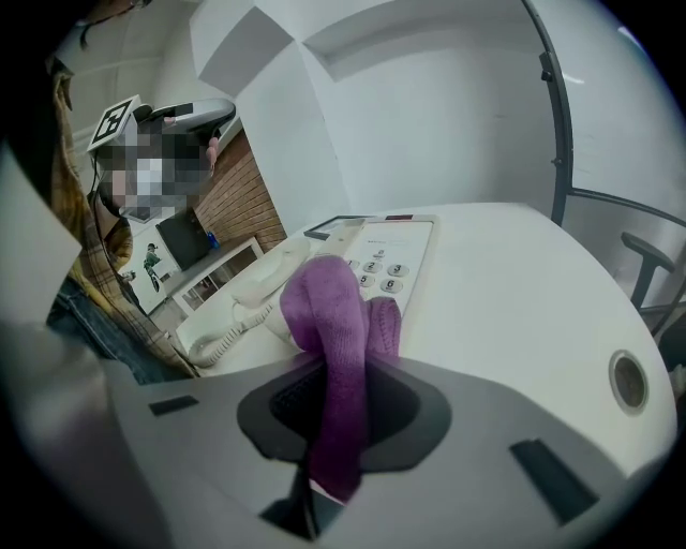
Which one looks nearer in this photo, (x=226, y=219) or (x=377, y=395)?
(x=377, y=395)

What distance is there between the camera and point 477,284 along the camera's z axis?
0.162 meters

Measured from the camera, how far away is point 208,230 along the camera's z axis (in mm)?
1667

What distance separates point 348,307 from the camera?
0.088 meters

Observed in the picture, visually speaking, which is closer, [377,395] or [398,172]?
[377,395]

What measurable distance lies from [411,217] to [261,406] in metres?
0.227

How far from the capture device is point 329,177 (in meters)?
0.534

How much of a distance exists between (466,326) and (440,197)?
62.2 cm

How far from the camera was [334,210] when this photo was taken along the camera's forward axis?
61.1cm

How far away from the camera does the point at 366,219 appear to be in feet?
0.794

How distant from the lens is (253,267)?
0.437 m

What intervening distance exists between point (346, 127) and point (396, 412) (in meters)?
0.721

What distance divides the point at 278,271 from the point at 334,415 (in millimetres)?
277

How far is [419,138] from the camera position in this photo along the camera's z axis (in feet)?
1.536

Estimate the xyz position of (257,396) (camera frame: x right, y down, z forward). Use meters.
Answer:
(-0.034, 0.048, 0.050)

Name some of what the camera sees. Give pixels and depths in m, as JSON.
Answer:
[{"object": "cloth", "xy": [331, 322], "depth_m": 0.085}, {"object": "phone", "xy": [358, 252], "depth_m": 0.195}]

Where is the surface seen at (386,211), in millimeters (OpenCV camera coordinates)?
(134, -202, 510)

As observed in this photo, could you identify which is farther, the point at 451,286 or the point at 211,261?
the point at 211,261
